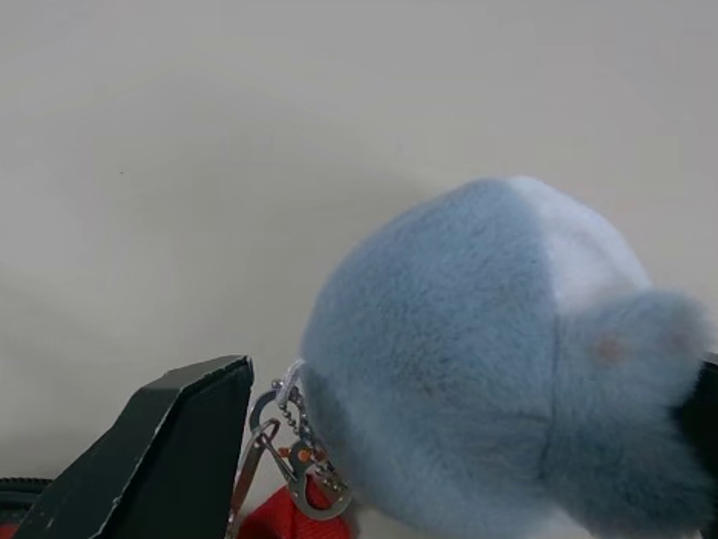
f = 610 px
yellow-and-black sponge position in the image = Not in frame
range to point (487,435) = 85 millimeters
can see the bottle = No
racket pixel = Not in view
